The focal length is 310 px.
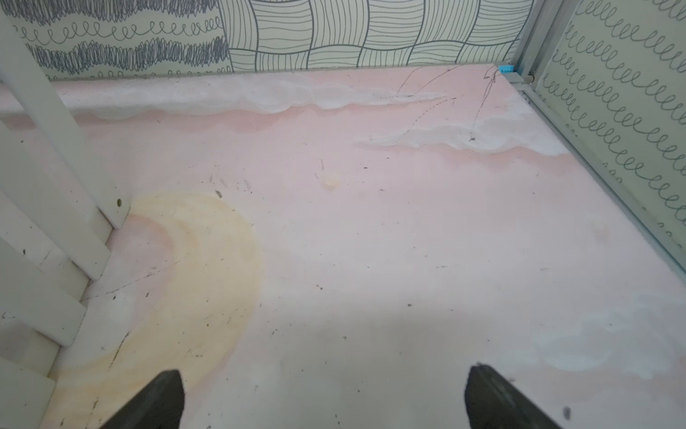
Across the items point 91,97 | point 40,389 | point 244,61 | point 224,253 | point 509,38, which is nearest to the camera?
point 40,389

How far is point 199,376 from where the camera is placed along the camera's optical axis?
16.0 cm

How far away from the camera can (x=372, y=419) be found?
0.506ft

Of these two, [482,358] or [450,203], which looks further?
[450,203]

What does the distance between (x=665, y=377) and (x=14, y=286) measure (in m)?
0.327

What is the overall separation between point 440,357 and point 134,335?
0.573ft

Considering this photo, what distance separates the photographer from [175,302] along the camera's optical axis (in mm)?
184

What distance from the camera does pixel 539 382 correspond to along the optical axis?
0.557 feet

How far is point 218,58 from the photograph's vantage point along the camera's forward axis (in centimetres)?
38.3

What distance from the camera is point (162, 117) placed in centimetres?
30.4

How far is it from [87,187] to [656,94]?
1.538 ft

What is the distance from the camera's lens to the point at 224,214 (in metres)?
0.229

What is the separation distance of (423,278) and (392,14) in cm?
31.7

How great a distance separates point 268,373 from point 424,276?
0.361 feet

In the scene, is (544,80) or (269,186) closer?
(269,186)

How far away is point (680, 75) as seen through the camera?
27.9 centimetres

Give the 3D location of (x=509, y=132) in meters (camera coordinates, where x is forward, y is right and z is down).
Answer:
(0.307, 0.158, -0.074)

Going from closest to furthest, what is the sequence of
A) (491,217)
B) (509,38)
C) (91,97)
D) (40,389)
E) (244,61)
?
(40,389), (491,217), (91,97), (244,61), (509,38)

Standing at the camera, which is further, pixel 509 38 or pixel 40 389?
pixel 509 38

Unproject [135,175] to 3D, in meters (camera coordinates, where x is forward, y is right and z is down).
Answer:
(0.251, -0.179, -0.032)

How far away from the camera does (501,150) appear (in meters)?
0.289

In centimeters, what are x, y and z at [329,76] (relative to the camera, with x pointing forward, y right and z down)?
(36.7, -1.7, -15.5)

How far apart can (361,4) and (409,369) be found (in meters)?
0.367
